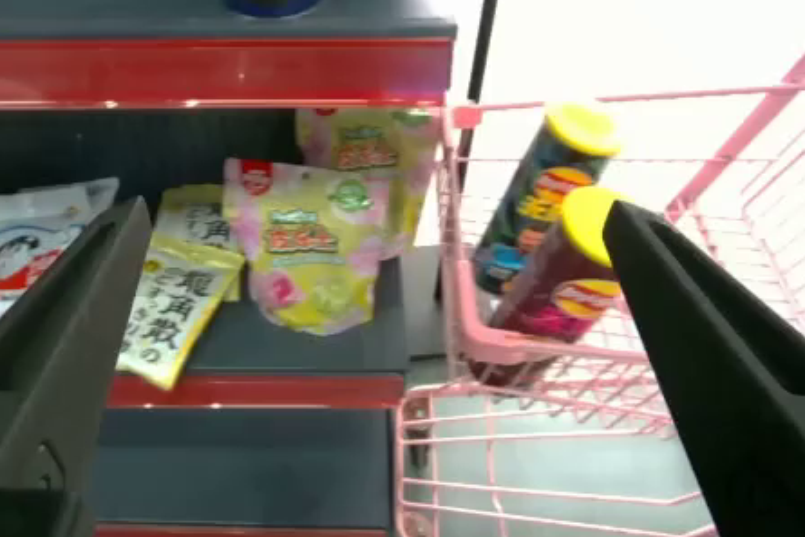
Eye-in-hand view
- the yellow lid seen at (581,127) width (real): 48 millimetres.
